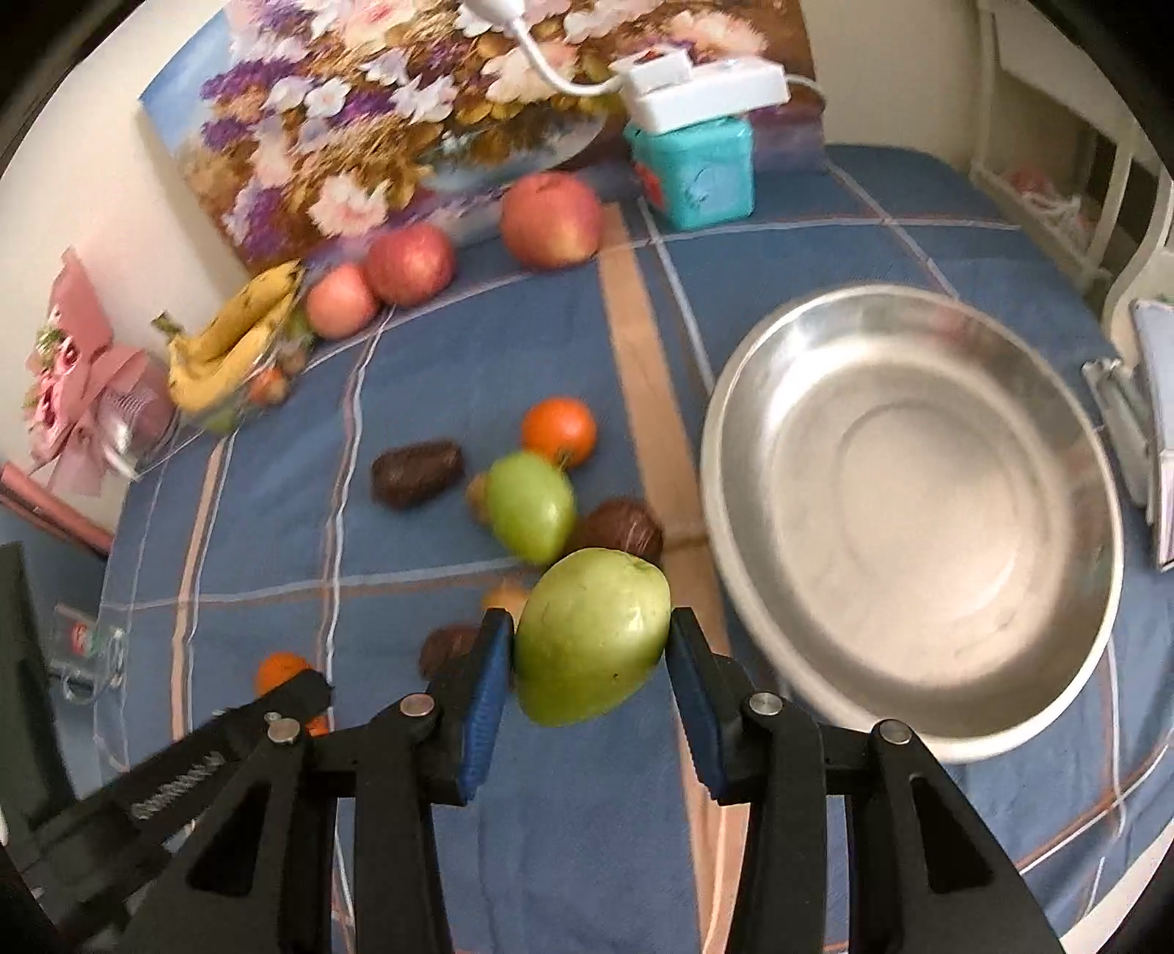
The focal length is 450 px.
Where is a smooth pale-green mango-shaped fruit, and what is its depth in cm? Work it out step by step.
Location: (593, 637)
Endpoints: (516, 628), (663, 651)
Span in the image = √((663 − 516)² + (651 − 628)²) = 149 px
Actual span ≈ 3.9 cm
Depth = focal length × actual span ÷ span in the image = 450 × 3.9 ÷ 149 = 11.8 cm
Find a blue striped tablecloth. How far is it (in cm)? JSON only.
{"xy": [514, 845], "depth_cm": 15.6}
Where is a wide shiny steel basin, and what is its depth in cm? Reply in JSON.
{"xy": [910, 514], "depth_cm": 16.9}
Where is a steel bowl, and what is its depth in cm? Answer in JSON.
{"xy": [742, 412], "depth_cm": 18.8}
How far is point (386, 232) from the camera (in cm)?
33.5
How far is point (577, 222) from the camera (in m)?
0.26
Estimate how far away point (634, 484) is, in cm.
21.3
